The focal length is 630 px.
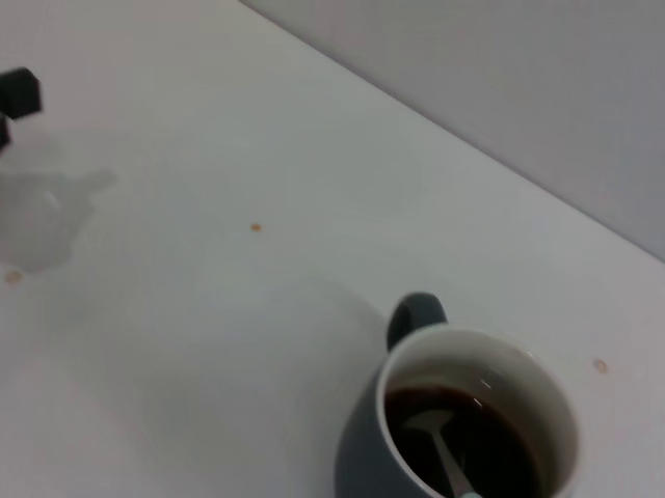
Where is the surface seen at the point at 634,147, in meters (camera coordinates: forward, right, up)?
(0.392, 0.182, 0.063)

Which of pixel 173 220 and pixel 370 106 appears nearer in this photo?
pixel 173 220

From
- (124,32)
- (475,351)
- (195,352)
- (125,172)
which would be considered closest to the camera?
(475,351)

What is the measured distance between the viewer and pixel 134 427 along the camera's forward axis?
0.299 meters

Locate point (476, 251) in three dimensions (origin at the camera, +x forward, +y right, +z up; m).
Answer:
(0.408, 0.089, -0.001)

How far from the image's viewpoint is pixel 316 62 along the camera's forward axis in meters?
0.529

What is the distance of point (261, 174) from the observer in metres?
0.428

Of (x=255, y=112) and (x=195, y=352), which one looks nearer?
(x=195, y=352)

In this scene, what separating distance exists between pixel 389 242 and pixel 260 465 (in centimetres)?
16.6

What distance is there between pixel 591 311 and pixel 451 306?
0.290 ft

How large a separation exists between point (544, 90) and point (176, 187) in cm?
24.8

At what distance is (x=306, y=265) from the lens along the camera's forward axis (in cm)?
38.0

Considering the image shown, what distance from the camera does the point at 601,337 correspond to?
37.5cm

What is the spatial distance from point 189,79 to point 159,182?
11.8cm

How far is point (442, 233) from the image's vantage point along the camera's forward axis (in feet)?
1.359

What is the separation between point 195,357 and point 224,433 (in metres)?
0.045

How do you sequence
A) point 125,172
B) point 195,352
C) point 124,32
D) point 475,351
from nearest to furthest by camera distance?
point 475,351
point 195,352
point 125,172
point 124,32

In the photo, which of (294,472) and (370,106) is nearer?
(294,472)

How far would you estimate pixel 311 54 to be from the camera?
1.760 feet

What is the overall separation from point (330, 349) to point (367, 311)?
0.034 m

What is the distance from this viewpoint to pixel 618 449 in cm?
32.7

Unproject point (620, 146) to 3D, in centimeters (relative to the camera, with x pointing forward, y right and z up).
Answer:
(39.8, 17.6, 6.5)

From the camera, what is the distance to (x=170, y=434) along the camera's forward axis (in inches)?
11.79
